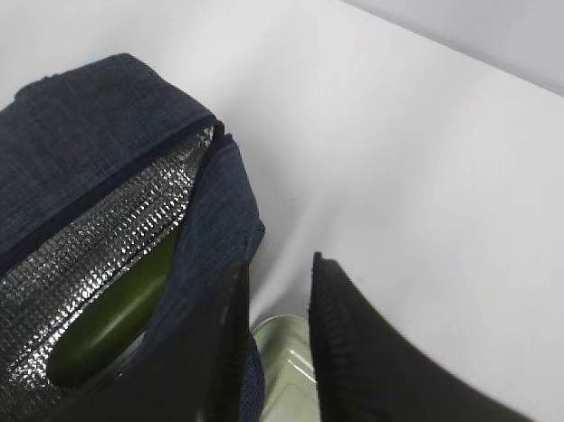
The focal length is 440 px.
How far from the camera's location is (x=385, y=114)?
0.41 m

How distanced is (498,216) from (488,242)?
0.03 metres

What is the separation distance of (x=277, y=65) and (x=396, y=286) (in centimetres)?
23.5

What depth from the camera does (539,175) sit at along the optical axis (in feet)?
1.26

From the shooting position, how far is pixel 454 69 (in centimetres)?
41.9

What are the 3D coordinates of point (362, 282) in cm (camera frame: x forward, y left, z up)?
(36.5, -6.6, -5.8)

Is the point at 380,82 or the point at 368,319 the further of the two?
the point at 380,82

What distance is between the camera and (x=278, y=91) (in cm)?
42.0

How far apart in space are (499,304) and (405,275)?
2.94 inches

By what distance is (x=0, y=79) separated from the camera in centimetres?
43.2

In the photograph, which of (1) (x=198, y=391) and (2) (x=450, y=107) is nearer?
(1) (x=198, y=391)

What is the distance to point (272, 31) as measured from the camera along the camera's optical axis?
0.44 meters

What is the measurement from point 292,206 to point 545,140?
0.23 meters

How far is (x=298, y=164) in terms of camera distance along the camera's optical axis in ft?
1.30

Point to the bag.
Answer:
[218,207]

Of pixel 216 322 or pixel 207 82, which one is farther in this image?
pixel 207 82

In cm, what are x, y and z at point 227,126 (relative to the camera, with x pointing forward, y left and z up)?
(41.1, 5.1, 7.8)

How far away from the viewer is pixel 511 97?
1.331 ft
